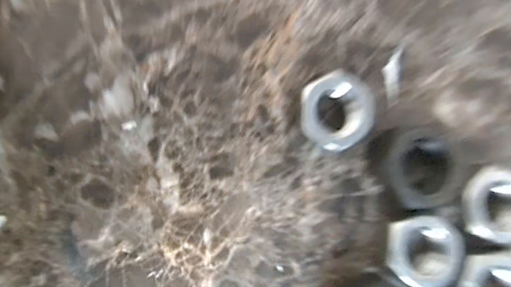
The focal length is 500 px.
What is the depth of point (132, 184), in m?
0.160
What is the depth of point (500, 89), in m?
0.170
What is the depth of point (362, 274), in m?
0.158
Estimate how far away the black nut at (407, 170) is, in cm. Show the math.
True size ≈ 2.5 cm
Edges: (380, 176), (456, 161)
Apparent size = √((456 - 380)² + (176 - 161)²) = 77 px
Depth = focal length · true size / apparent size = 500 · 2.5 / 77 = 16.2 cm
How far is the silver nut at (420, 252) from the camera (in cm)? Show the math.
True size ≈ 2.4 cm
Edges: (386, 250), (464, 255)
Apparent size = √((464 - 386)² + (255 - 250)²) = 78 px
Depth = focal length · true size / apparent size = 500 · 2.4 / 78 = 15.4 cm
